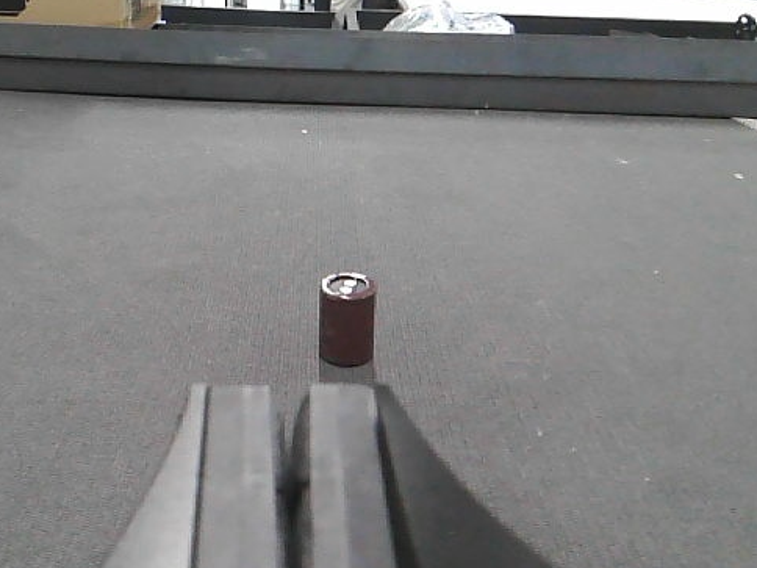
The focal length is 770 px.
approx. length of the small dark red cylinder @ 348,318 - 5 cm
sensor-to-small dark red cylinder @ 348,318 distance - 39 cm
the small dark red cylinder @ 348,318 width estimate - 3 cm
